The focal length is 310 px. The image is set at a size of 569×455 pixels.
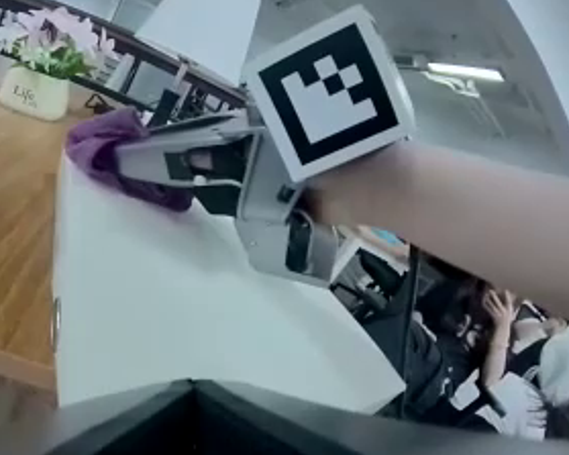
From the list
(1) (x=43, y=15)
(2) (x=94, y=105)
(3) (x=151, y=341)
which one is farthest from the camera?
(2) (x=94, y=105)

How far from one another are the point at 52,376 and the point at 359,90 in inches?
8.44

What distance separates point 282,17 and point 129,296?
564.5 cm

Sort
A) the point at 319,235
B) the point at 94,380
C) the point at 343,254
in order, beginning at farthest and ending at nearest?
the point at 343,254 → the point at 319,235 → the point at 94,380

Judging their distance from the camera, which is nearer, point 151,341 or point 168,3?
point 151,341

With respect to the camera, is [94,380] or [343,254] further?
[343,254]

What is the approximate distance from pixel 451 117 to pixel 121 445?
5.776 meters

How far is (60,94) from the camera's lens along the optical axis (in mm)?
405

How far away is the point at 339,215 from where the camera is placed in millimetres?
183

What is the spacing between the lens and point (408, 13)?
360.0cm

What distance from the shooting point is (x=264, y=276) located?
215 mm

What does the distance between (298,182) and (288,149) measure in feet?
0.069

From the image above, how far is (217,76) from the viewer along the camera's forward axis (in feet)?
1.601

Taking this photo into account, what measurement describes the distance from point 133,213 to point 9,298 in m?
0.103

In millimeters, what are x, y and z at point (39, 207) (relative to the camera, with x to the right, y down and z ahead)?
(-225, -20, 226)

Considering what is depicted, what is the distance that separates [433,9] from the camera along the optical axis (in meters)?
3.282

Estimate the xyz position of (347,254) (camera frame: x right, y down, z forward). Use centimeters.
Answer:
(28.6, 11.9, 143.4)

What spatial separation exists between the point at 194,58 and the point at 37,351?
1.548 feet

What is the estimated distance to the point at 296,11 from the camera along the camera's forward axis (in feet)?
14.884

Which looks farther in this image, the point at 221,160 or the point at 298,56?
the point at 221,160

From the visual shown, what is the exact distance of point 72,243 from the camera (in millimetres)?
139

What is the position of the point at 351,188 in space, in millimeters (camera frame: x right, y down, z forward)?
(36, -21, 170)

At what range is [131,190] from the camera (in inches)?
8.39
